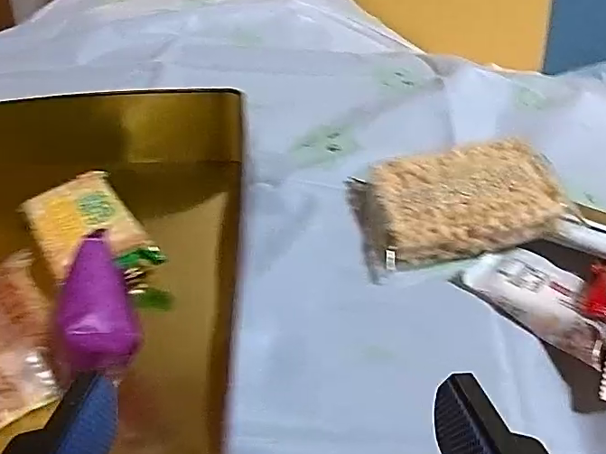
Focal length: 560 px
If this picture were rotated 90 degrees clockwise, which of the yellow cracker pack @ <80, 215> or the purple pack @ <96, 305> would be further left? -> the purple pack
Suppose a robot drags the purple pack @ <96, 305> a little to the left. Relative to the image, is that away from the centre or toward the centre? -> away from the centre
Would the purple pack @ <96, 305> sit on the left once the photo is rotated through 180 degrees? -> no
